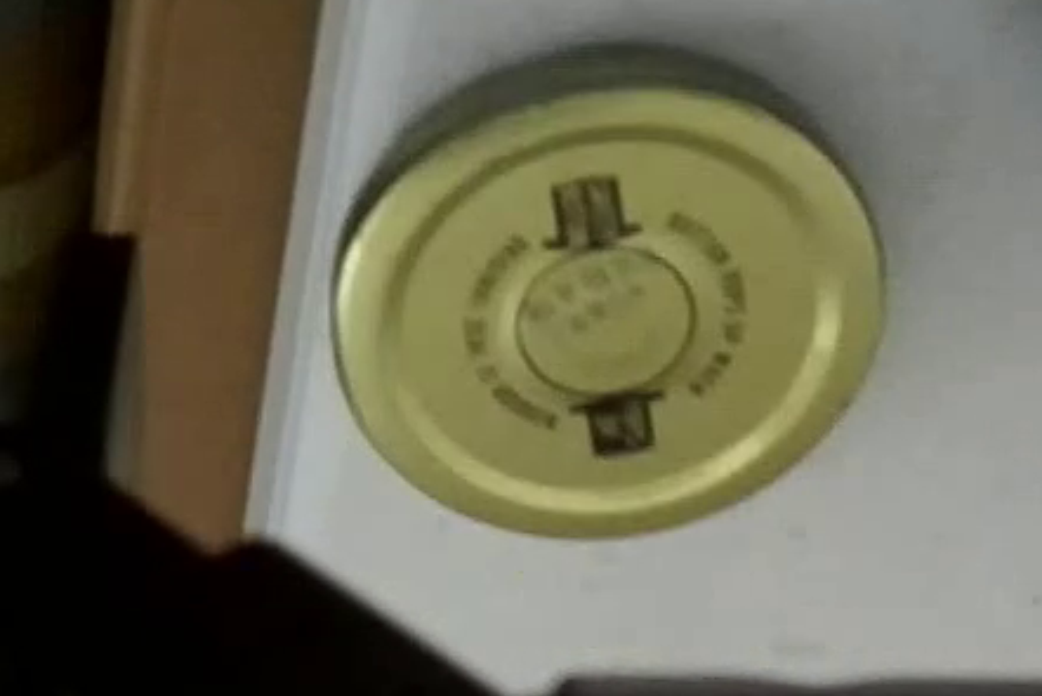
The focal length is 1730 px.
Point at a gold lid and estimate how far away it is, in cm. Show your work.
Location: (607, 307)
Edges: (335, 311), (880, 311)
Size in the image = 880 − 335 = 545 px
Real size ≈ 6.6 cm
Distance from the camera = focal length × real size ÷ size in the image = 1730 × 6.6 ÷ 545 = 21.0 cm
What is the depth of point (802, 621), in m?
0.24
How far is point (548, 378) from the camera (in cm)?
21.5
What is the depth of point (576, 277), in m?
0.21
